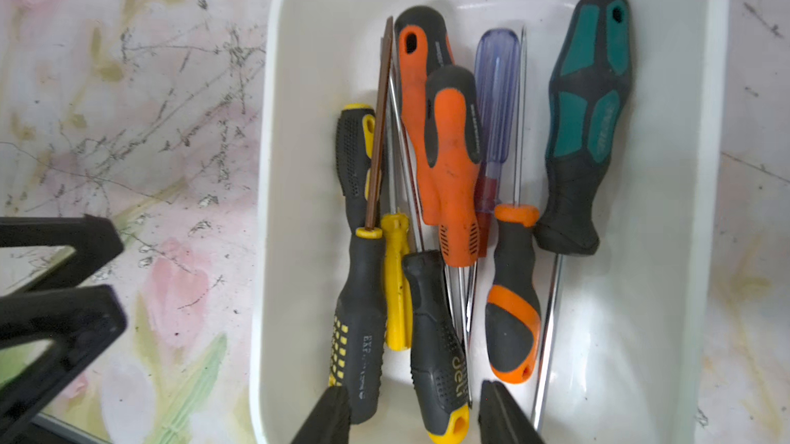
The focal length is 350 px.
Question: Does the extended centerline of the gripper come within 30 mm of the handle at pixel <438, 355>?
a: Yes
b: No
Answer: b: No

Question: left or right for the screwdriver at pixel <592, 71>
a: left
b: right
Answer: b: right

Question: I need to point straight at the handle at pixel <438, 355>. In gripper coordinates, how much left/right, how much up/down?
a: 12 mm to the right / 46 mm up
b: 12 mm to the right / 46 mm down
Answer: b: 12 mm to the right / 46 mm down

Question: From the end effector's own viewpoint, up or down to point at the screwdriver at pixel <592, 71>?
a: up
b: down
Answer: a: up

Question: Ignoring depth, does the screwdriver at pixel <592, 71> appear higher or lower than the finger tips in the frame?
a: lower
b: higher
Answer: b: higher

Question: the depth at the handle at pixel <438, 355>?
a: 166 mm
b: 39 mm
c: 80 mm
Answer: a: 166 mm

